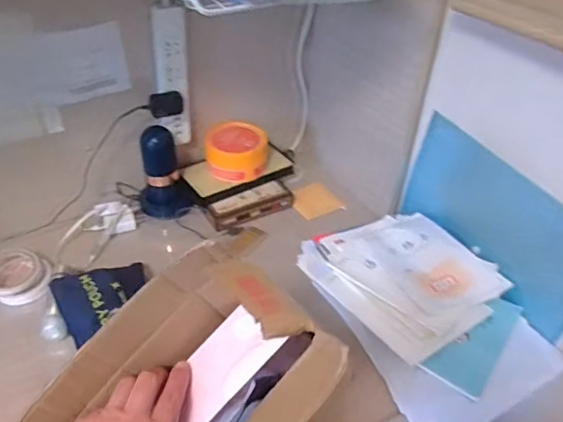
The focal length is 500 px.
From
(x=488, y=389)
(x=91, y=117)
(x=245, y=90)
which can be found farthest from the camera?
(x=245, y=90)

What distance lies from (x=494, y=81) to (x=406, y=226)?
0.243 meters

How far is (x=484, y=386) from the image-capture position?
648 millimetres

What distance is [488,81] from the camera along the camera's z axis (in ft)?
2.348

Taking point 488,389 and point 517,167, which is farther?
point 517,167

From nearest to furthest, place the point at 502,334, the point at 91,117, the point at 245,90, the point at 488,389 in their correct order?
the point at 488,389, the point at 502,334, the point at 91,117, the point at 245,90

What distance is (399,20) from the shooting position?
73.0 cm

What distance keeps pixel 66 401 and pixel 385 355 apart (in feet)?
1.424

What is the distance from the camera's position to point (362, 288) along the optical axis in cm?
73.1

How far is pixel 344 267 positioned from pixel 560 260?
0.281 meters

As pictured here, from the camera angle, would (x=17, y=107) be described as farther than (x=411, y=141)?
No

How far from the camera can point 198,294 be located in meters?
0.422

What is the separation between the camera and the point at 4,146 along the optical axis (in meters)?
0.762

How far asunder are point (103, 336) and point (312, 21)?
704mm

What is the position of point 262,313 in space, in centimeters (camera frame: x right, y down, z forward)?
(-1.4, 7.5, 36.1)

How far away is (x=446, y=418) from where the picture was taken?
2.052 feet

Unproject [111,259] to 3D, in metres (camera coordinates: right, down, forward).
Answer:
(-0.298, 0.085, 0.848)

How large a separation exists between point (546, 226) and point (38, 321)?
2.356ft

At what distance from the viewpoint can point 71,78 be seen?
74.8 cm

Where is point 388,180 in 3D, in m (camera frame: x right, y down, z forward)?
(0.184, -0.052, 0.887)

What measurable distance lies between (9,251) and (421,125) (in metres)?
0.693

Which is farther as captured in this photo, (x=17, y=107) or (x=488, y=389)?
(x=17, y=107)

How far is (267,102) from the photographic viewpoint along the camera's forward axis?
3.358 ft
